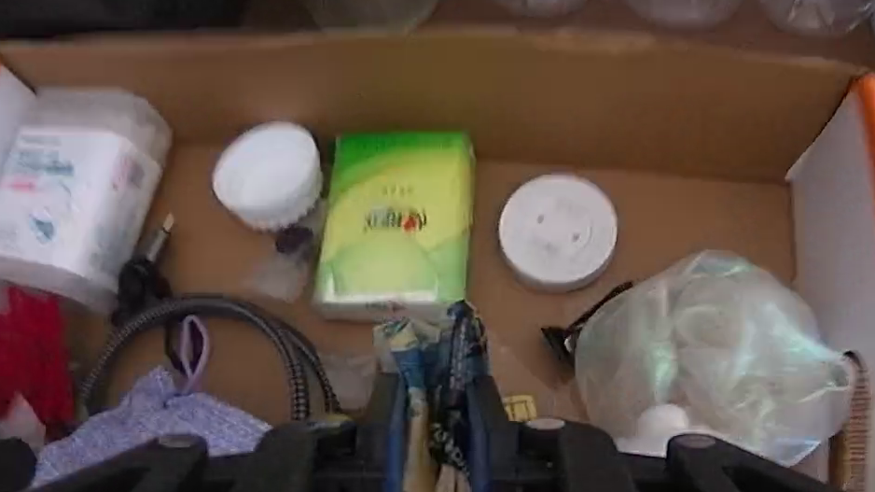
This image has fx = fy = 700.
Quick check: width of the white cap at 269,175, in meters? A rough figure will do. about 0.04 meters
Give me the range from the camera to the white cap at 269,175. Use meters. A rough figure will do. about 0.25 meters
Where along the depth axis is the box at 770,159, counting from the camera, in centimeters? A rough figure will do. about 22 centimeters
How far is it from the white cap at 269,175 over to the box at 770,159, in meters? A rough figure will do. about 0.18 meters
